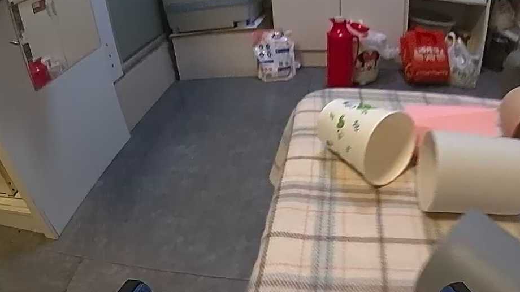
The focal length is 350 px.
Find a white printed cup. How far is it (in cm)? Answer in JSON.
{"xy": [364, 141], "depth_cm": 29.0}
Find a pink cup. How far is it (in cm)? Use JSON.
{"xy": [454, 118], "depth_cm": 31.2}
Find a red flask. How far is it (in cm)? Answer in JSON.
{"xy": [338, 53], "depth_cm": 146.5}
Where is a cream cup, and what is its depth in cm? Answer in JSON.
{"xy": [477, 181], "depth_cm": 25.1}
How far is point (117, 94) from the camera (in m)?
1.34
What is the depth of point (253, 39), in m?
1.68
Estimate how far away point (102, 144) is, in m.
1.21
